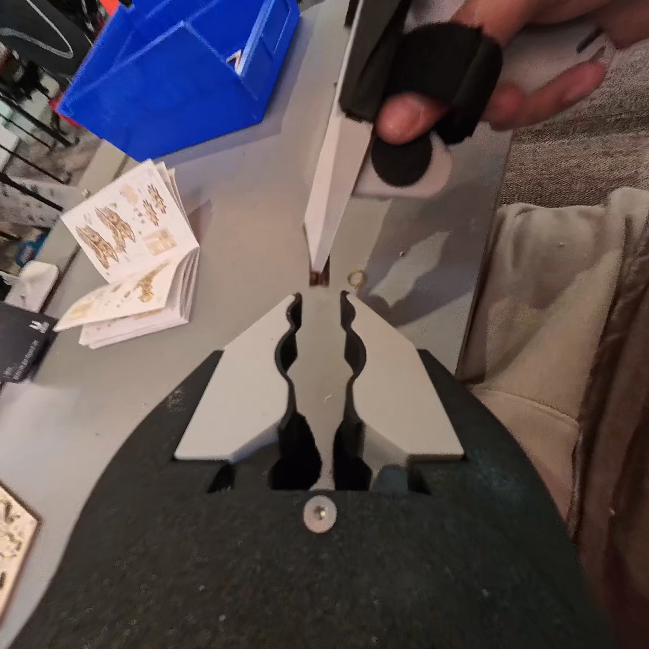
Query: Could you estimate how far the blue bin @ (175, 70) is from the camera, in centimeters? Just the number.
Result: 27.3
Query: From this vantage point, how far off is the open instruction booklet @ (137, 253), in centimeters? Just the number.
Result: 32.1
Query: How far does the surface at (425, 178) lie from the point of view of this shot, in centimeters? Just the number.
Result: 12.2
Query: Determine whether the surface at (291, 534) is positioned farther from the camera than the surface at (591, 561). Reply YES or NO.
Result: NO
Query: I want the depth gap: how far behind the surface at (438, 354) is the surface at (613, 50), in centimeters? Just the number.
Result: 65.2
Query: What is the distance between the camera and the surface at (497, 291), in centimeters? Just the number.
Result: 17.0
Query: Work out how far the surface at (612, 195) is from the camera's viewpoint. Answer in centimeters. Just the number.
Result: 18.0
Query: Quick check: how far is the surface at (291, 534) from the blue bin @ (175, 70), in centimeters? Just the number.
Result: 39.6
